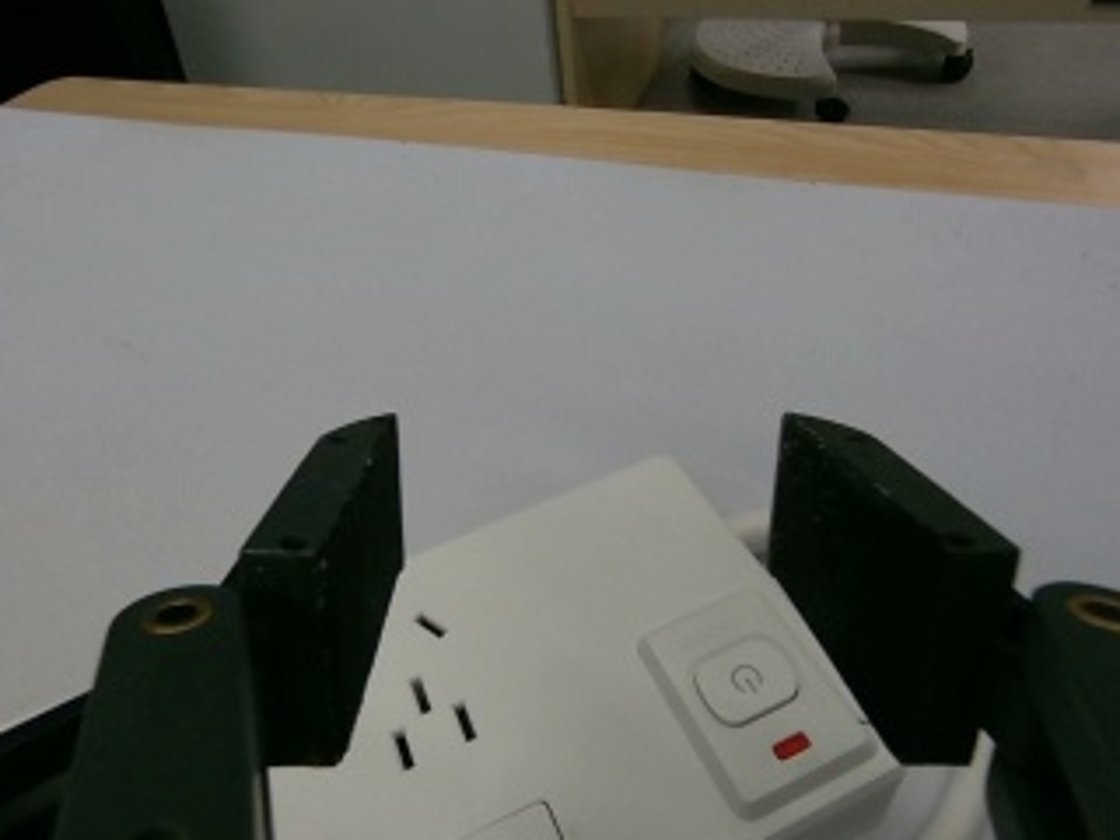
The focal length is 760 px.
Q: Quick check: width of the switch?
A: 0.7 inches
Q: How far from the camera would you say the power strip is?
A: 5.8 inches
